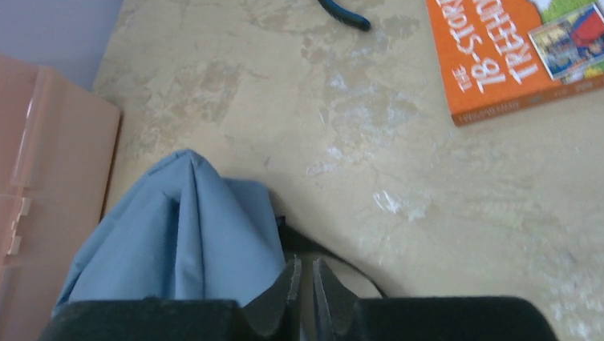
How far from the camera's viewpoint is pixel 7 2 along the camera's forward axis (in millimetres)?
580

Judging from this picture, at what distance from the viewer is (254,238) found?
0.253 m

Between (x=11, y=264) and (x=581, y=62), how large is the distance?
1.911 feet

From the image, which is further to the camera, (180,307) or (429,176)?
(429,176)

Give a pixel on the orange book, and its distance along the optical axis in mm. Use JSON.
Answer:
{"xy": [488, 54], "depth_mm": 242}

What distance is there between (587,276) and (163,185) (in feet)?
1.016

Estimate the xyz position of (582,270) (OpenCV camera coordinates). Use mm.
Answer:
(170, 61, 202)

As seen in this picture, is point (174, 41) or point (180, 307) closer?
point (180, 307)

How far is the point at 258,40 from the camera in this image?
42.5cm

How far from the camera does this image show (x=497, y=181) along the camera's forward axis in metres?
0.241

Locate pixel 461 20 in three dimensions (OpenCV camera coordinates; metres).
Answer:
(0.119, -0.112, 0.257)

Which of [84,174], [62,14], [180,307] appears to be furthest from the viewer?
[62,14]

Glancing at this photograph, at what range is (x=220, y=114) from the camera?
0.429m

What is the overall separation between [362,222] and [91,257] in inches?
9.74

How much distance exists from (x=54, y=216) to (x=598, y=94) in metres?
0.576

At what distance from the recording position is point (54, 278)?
17.68 inches

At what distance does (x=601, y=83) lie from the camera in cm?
21.3

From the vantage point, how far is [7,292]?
0.408 m
